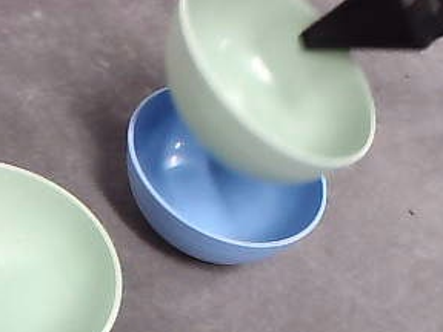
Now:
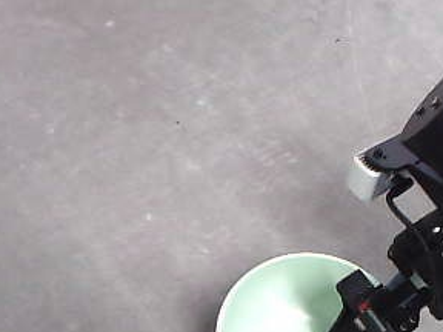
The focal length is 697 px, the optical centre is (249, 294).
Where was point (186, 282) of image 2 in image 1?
[81, 89]
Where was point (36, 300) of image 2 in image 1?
out of view
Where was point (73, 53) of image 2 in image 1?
out of view
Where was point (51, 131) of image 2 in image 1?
out of view
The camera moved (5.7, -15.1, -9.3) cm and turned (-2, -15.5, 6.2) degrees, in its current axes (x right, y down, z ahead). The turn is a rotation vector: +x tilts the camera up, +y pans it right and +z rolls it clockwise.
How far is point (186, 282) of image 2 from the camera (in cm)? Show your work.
Same point in image 1: (81, 89)
Lens distortion: small
Without the rotation = (81, 89) rotated by (2, 15.5, -6.2) degrees = (250, 78)
Disparity in y = 78 - 282 = -204 px
Pixels from centre = 78 - 294 = -216 px
Depth = (focal length * move down - pixels from centre * move ahead) / disparity = (697 * (-15.1) - (-216) * (-9.3)) / (-204) = (-10524.7 - 2008.8) / (-204) = -12533.5 / (-204) = 61.4 cm
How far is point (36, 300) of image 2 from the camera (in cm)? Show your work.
Same point in image 1: out of view, so can't triangulate
Estimated depth ~ 59.3 cm
